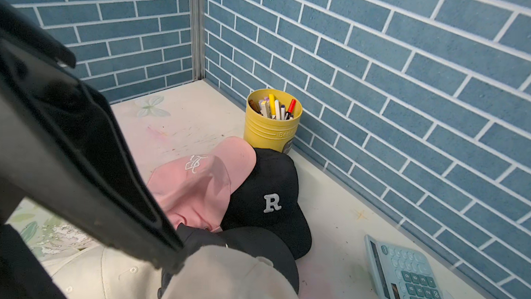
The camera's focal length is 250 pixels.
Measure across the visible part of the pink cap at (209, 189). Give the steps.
Real size ≈ 12.9 cm
Opposite edges: (195, 154), (222, 219)
Size in the image = √((222 − 195)² + (219 − 154)²) = 70 px
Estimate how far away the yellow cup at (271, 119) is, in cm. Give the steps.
Real size ≈ 10.7 cm
Opposite edges: (245, 114), (297, 125)
Size in the image = √((297 − 245)² + (125 − 114)²) = 53 px
Depth = focal length × real size ÷ size in the image = 250 × 10.7 ÷ 53 = 50.5 cm
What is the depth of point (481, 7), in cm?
35.7
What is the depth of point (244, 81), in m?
0.77
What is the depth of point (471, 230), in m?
0.48
